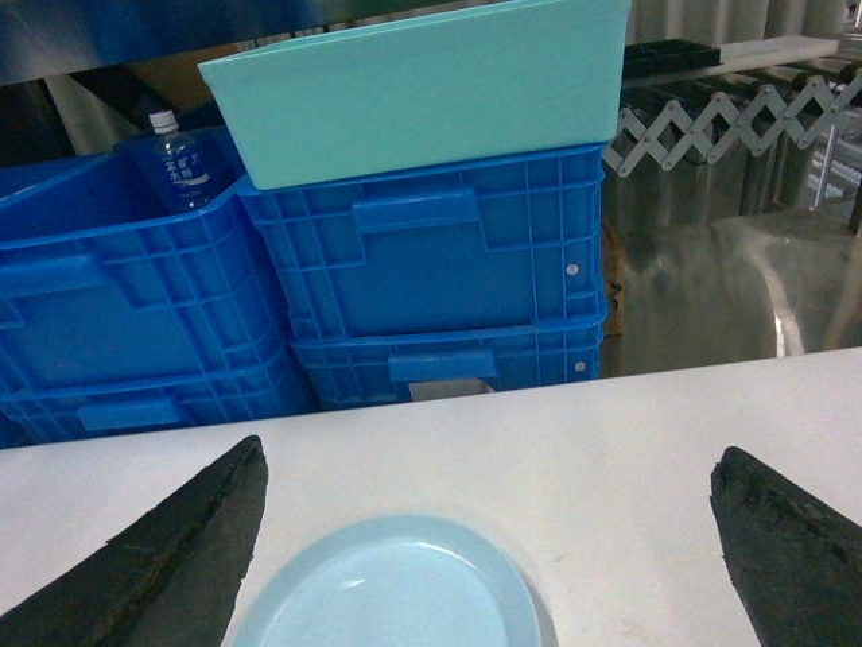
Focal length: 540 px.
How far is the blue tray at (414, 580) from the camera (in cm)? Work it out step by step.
True size ~ 16.9 cm
Edge pixels: (271, 580), (523, 580)
Size in the image = 523 - 271 = 252 px
Depth = focal length * true size / size in the image = 540 * 16.9 / 252 = 36.2 cm
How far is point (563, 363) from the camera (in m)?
0.54
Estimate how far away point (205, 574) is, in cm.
7.9
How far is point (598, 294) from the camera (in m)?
0.51
